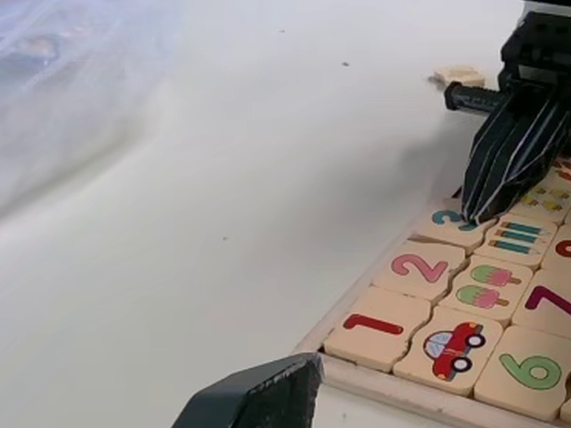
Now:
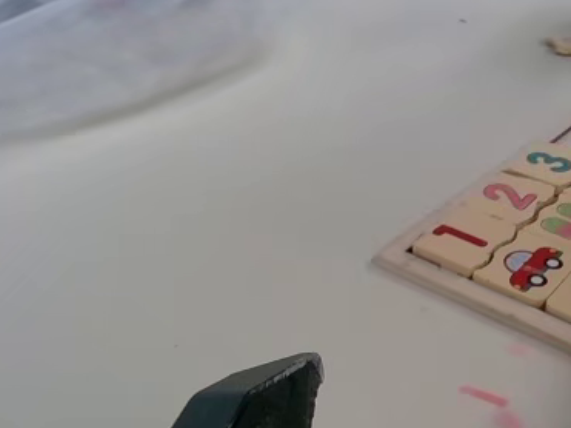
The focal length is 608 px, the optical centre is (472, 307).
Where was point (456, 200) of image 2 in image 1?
[364, 282]
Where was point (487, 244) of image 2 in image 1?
[402, 329]
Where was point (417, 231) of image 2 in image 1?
[327, 326]
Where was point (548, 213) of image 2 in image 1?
[462, 281]
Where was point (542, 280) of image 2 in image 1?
[466, 364]
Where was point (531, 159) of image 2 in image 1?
[437, 219]
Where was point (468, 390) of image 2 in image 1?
out of view
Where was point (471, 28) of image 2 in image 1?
[356, 73]
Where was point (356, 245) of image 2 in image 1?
[263, 352]
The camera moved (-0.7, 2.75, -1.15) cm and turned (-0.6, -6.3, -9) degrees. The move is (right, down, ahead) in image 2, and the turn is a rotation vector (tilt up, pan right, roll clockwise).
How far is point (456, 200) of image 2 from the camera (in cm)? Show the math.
Match in image 1: (364, 282)
Lens distortion: small
With the camera's turn undone = (364, 282) rotated by (0.6, 6.3, 9) degrees = (437, 265)
Parallax in y = 265 - 200 = 65 px
Pixels from centre = 265 - 307 = -42 px
Depth = (focal length * move down - pixels from centre * move ahead) / parallax = (608 * 2.75 - (-42) * (-1.15)) / 65 = (1672 - 48.3) / 65 = 1623.7 / 65 = 25.0 cm
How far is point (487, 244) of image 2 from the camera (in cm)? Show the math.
Match in image 1: (402, 329)
Lens distortion: small
With the camera's turn undone = (402, 329) rotated by (0.6, 6.3, 9) degrees = (467, 317)
Parallax in y = 317 - 244 = 73 px
Pixels from centre = 317 - 307 = 10 px
Depth = (focal length * move down - pixels from centre * move ahead) / parallax = (608 * 2.75 - 10 * (-1.15)) / 73 = (1672 - (-11.5)) / 73 = 1683.5 / 73 = 23.1 cm
